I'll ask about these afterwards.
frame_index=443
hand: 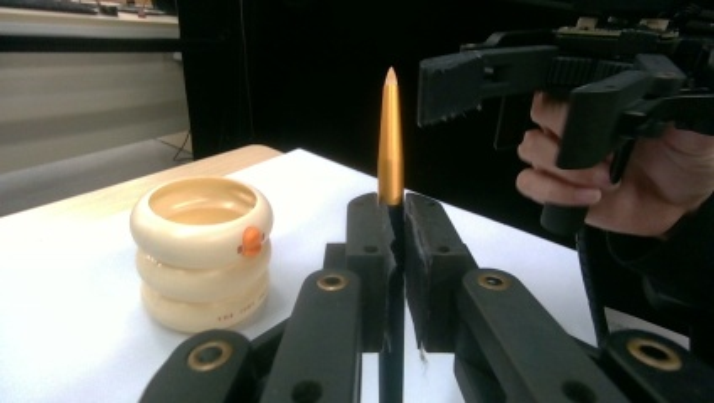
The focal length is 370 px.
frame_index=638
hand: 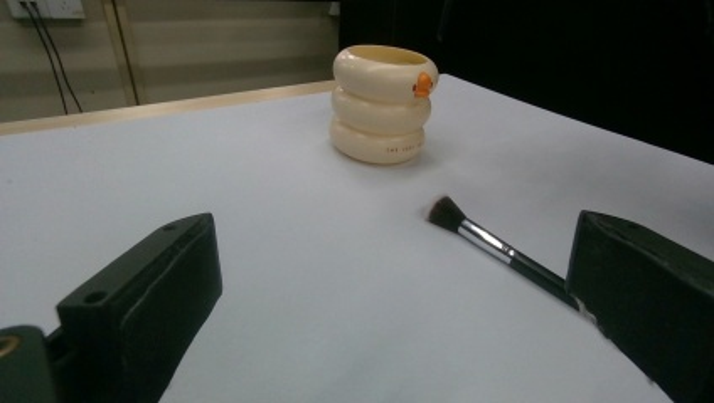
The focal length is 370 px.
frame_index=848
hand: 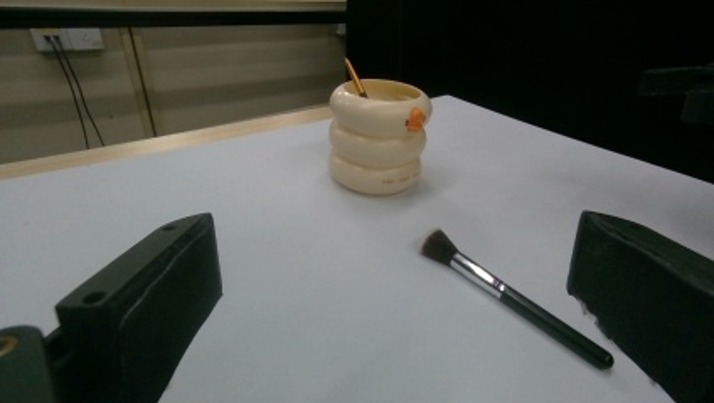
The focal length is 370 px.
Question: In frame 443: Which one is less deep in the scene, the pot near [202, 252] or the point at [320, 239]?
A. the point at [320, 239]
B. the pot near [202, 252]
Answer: B

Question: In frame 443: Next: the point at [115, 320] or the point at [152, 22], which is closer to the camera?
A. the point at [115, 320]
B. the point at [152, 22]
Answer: A

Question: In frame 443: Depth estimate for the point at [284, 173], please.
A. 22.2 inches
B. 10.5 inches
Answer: A

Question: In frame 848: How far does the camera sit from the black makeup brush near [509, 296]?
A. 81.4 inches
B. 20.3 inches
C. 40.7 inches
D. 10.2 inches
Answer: D

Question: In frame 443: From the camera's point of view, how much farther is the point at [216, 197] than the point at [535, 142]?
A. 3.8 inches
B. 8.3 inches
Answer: A

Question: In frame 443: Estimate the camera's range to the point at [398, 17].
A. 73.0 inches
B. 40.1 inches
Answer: B

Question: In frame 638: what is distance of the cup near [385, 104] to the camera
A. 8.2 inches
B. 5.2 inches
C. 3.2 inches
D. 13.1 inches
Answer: D

